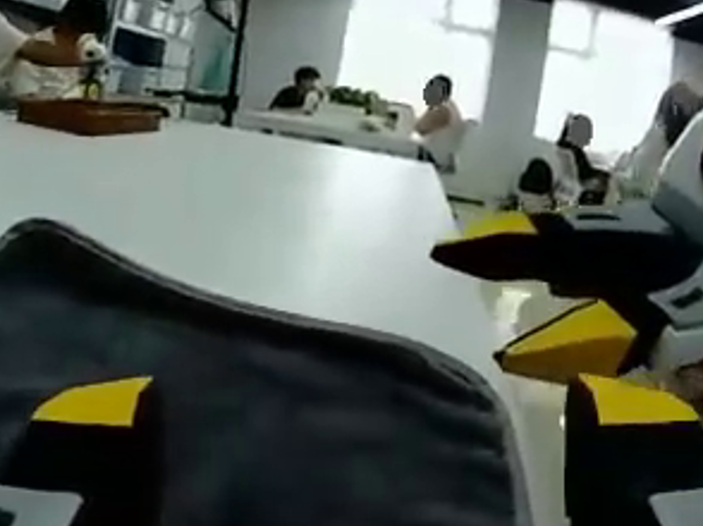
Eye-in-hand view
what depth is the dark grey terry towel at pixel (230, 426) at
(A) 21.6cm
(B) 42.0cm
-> (A)
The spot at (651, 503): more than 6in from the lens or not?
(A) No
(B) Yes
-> (A)
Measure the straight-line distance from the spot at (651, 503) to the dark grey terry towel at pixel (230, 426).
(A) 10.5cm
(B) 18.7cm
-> (B)
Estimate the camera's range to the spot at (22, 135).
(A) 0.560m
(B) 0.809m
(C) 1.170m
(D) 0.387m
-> (B)
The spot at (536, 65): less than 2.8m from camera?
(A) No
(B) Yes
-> (A)
